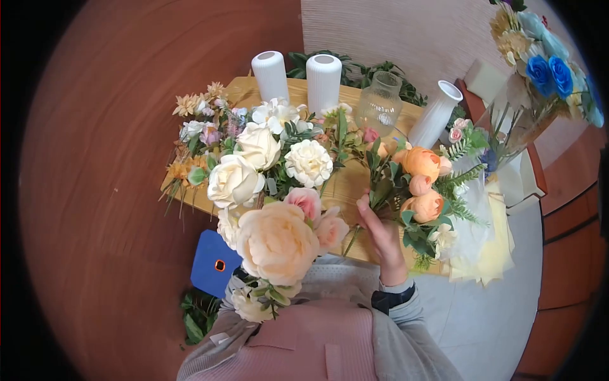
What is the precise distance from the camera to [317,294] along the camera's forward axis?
48.0cm

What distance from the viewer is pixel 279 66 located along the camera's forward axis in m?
0.46

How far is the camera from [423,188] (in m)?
0.18

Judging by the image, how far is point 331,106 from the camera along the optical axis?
54.0 cm

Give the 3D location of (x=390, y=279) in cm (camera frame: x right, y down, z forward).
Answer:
(13.8, 16.4, 32.2)

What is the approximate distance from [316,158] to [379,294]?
292 mm

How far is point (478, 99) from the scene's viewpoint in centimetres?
109.4

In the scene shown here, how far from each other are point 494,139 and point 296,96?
0.78 metres

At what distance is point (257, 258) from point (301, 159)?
0.09 m

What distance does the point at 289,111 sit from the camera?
7.61 inches

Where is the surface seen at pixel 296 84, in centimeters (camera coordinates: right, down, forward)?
(-8.1, -43.2, 69.7)

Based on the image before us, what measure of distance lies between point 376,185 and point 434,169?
0.12 m

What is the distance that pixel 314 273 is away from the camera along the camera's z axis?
618 millimetres

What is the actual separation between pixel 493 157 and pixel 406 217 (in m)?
0.68

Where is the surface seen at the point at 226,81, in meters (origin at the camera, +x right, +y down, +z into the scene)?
(-0.397, -0.487, 0.692)

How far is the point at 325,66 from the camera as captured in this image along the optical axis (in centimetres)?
43.6

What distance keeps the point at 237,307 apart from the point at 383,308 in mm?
292

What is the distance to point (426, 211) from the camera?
0.630ft
